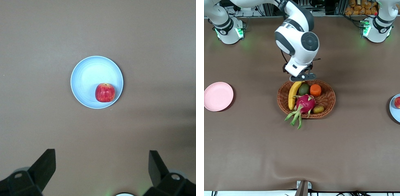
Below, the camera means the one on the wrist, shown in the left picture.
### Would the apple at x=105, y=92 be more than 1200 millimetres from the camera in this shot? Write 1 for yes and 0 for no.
0

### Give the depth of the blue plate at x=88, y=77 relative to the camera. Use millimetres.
619

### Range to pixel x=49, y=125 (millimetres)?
683

